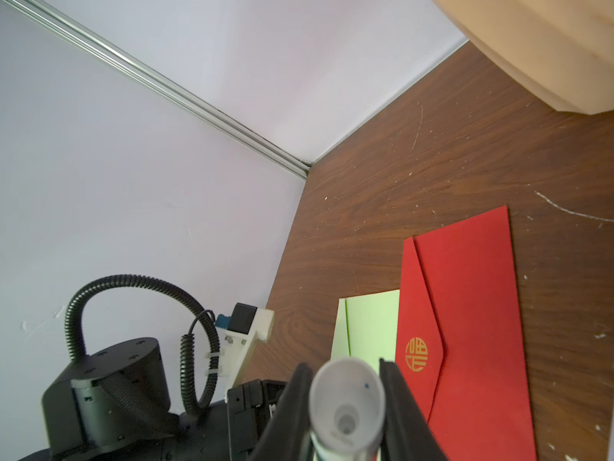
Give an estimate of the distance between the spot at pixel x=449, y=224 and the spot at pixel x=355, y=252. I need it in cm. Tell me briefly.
~16.5 cm
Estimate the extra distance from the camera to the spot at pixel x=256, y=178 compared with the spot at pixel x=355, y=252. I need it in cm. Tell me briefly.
Roughly 33.9 cm.
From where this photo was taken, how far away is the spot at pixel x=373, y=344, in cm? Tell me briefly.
Maybe 28.8 cm.
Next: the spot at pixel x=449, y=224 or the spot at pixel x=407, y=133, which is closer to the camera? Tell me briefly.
The closer one is the spot at pixel x=449, y=224.
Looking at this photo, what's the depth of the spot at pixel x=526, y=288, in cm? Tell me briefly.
About 17.4 cm from the camera.
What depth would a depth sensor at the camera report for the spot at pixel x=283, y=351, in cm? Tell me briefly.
46.8 cm.
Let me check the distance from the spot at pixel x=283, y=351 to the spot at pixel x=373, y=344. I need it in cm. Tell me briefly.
Estimated: 22.9 cm.
